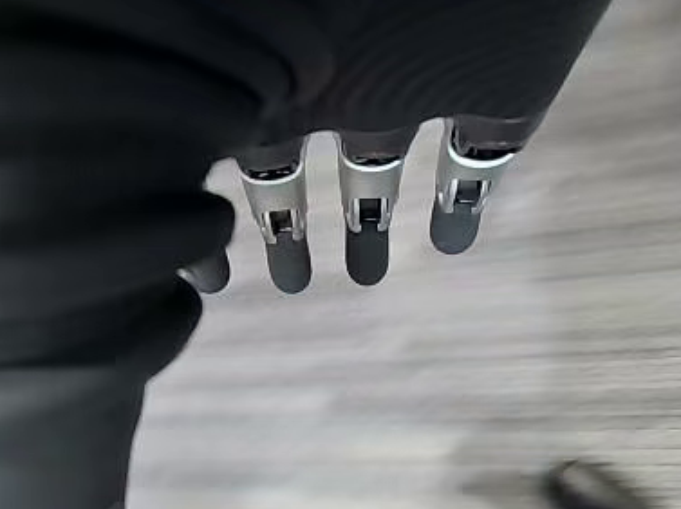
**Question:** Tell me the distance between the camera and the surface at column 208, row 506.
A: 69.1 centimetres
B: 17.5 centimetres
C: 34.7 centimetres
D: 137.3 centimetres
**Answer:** A: 69.1 centimetres

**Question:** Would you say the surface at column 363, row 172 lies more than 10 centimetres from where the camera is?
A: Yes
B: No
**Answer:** A: Yes

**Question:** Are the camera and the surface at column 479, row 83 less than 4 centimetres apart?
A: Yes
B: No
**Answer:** B: No

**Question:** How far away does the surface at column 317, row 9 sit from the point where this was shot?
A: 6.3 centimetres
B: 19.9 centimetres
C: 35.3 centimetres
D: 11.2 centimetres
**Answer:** A: 6.3 centimetres

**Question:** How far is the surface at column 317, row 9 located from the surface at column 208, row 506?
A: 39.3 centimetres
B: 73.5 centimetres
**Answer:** B: 73.5 centimetres

